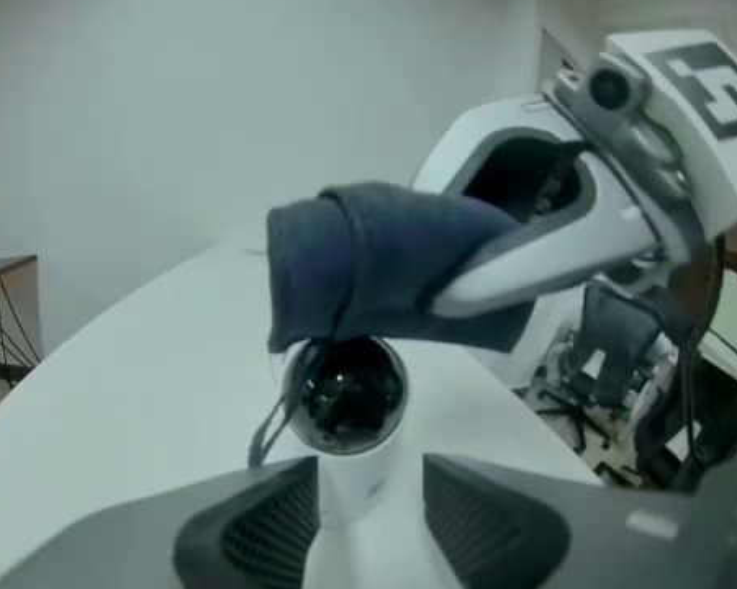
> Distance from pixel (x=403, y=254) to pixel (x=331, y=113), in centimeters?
About 102.8cm.
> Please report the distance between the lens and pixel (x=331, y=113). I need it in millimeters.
About 852mm.
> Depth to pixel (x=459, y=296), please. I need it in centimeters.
About 10.2cm.
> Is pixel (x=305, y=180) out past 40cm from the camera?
Yes.
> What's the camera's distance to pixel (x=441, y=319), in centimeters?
About 11.1cm.
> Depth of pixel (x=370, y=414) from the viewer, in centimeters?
About 9.5cm.
